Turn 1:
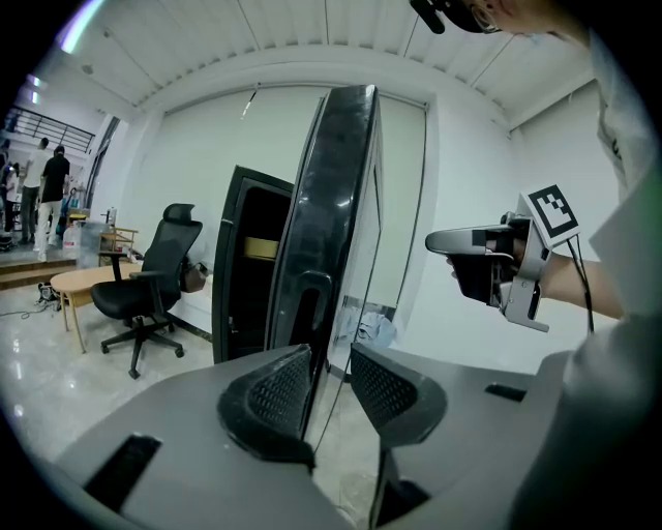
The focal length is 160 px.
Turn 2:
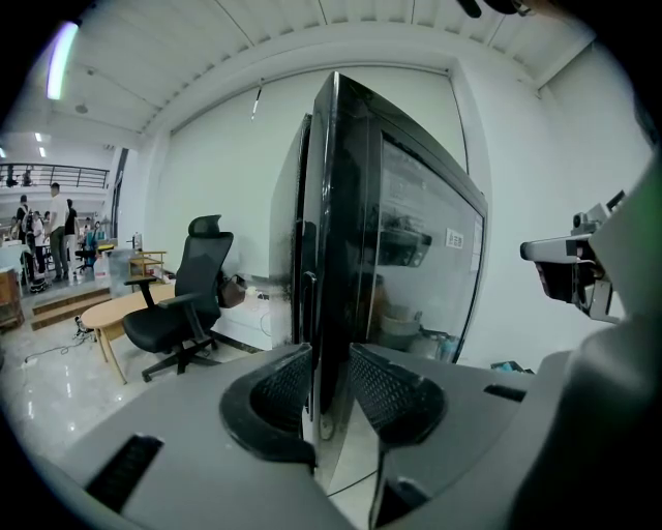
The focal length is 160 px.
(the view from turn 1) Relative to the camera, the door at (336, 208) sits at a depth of 8.7 cm.
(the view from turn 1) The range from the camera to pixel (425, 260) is 94.6 cm.
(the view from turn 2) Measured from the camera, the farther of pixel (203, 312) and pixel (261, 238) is pixel (261, 238).
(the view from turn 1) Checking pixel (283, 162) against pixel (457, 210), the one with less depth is pixel (457, 210).
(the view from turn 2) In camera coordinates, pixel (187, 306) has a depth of 60.3 cm.
